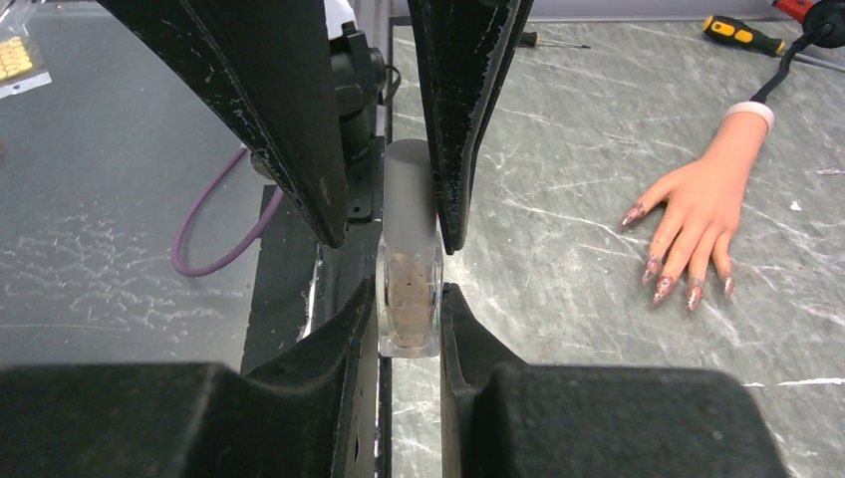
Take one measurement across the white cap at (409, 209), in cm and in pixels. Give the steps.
Actual size ≈ 3.3 cm
Endpoints: (409, 139), (409, 253)
Size in the image = 253 − 139 = 114 px
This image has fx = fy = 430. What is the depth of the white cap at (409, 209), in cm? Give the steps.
Distance from the camera = focal length × actual size ÷ size in the image = 430 × 3.3 ÷ 114 = 12.4 cm
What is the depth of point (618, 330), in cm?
38.8
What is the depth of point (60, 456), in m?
0.029
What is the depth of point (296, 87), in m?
0.101
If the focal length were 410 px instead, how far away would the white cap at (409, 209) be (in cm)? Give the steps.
Distance from the camera = focal length × actual size ÷ size in the image = 410 × 3.3 ÷ 114 = 11.9 cm
